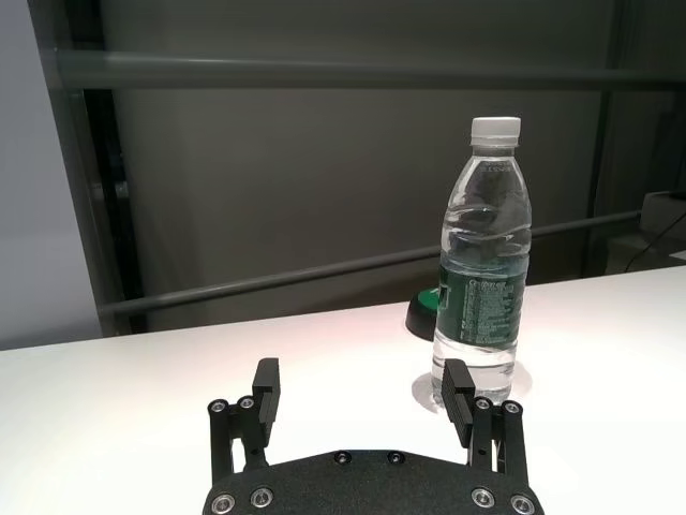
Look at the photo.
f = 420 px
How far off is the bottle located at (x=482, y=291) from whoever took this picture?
29 centimeters or so.
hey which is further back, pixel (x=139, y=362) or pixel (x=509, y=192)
Pixel (x=139, y=362) is more distant.
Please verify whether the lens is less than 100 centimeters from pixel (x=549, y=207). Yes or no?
No
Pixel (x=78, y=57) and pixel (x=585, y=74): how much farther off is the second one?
Roughly 40 centimeters farther from the camera.
